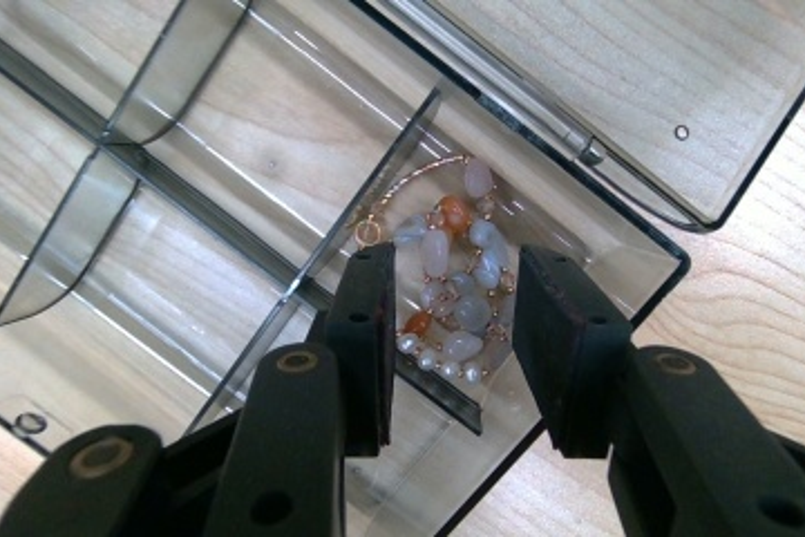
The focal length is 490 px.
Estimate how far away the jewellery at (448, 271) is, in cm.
14.6
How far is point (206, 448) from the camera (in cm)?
6.2
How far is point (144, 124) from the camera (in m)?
0.133
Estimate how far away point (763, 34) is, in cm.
12.8
